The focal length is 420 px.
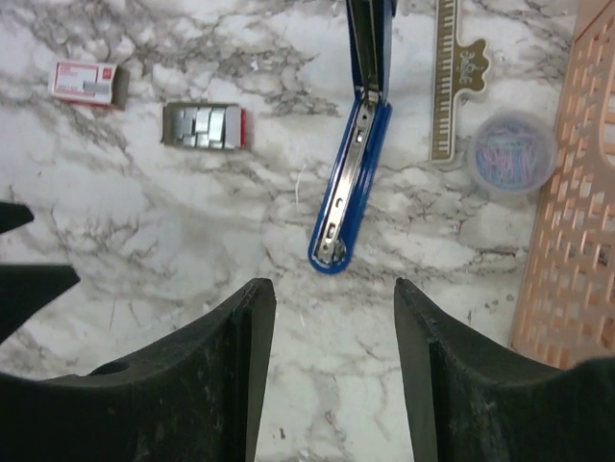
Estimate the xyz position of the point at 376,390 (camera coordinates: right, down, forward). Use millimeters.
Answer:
(60, 137, 354)

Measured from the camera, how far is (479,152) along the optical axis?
0.946 ft

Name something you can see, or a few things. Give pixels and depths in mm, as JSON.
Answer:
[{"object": "brown ruler", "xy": [452, 68], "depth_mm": 325}]

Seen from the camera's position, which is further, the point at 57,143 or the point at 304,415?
the point at 57,143

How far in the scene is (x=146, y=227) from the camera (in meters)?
0.407

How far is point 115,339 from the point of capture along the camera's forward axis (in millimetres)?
416

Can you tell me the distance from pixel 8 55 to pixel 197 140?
0.227 meters

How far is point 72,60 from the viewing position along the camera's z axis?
1.396 ft

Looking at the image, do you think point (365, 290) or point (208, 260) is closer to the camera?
point (365, 290)

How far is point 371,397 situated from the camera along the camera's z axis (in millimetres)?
355

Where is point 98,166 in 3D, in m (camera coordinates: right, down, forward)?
(-0.199, -0.061, 0.419)

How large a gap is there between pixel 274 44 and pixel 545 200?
10.40 inches

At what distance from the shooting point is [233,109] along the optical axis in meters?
0.370

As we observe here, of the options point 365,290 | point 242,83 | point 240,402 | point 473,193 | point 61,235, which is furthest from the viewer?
point 61,235

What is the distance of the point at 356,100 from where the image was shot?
335 millimetres

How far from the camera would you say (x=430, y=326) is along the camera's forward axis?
3.68 inches

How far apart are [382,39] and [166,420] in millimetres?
233

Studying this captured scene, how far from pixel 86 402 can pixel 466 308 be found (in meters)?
0.329
